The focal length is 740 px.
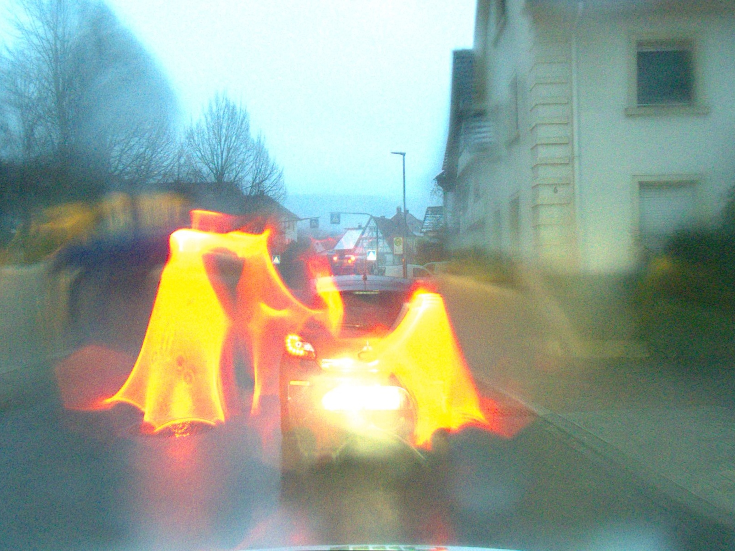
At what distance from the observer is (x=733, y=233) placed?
12.6 metres

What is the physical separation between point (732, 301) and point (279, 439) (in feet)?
31.7

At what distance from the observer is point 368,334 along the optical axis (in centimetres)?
637

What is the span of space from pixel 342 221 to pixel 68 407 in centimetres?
5325

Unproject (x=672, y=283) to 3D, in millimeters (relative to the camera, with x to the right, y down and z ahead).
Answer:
(5445, 145, 13370)

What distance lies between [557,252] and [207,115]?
3306cm

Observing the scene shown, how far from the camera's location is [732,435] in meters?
6.72

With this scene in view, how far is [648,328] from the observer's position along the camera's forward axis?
12529 millimetres

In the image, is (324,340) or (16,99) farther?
(16,99)

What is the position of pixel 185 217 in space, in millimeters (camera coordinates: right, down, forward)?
(-7734, -2326, 31301)

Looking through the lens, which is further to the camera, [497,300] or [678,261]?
[497,300]

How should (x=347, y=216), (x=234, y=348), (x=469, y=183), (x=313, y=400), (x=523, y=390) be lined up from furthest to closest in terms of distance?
1. (x=347, y=216)
2. (x=469, y=183)
3. (x=234, y=348)
4. (x=523, y=390)
5. (x=313, y=400)

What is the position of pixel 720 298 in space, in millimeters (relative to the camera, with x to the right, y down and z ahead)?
(6090, 381, 12956)

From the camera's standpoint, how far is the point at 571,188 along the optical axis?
14.6m

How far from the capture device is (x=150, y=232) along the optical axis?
2772cm

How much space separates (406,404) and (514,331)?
958cm

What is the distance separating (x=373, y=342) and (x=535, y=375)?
4900 mm

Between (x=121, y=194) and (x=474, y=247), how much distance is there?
12729 mm

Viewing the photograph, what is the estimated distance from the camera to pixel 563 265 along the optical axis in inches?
574

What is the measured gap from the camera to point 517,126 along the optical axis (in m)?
17.7

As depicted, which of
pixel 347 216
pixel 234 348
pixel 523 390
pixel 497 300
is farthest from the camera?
pixel 347 216

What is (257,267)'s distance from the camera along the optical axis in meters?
69.8

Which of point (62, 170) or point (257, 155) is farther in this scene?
point (257, 155)
